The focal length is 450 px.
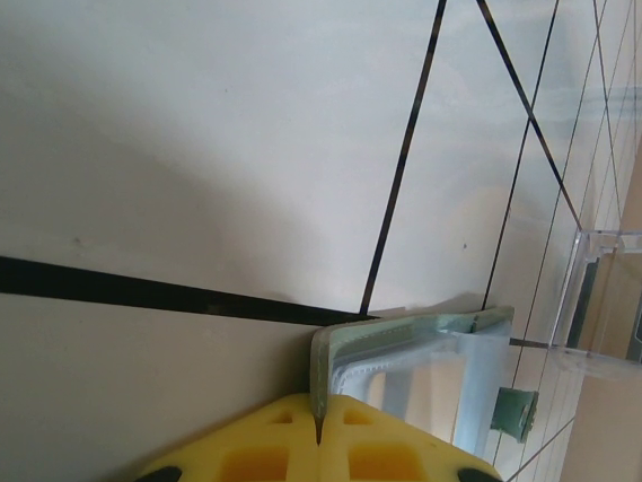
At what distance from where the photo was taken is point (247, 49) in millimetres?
69

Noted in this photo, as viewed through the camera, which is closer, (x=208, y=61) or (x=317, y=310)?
(x=208, y=61)

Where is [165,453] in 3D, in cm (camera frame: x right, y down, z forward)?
(-2.4, 3.3, 6.8)

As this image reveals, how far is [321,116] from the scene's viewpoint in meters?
0.085

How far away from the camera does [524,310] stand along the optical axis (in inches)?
10.08

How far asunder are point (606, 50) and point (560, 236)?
0.450ft

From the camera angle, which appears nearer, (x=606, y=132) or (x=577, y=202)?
(x=577, y=202)

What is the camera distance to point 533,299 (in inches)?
10.65

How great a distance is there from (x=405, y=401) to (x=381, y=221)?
0.050 m

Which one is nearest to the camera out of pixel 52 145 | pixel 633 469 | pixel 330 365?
pixel 52 145

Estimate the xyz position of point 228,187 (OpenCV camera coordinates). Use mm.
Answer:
(-15, -8, 70)

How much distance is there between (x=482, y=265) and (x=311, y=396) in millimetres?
116

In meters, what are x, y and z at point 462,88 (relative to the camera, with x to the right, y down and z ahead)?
(0.042, -0.045, 0.134)

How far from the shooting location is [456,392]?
0.154 meters

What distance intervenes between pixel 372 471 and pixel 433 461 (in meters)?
0.011

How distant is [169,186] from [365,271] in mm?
57

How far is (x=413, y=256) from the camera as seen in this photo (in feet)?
0.416

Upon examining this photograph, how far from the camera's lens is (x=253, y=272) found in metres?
0.077

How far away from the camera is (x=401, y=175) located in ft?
0.373

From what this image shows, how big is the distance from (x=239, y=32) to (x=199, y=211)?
27mm

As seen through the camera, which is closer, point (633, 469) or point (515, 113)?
point (515, 113)

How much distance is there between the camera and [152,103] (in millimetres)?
58

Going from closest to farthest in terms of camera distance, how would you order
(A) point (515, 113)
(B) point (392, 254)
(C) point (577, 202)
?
1. (B) point (392, 254)
2. (A) point (515, 113)
3. (C) point (577, 202)
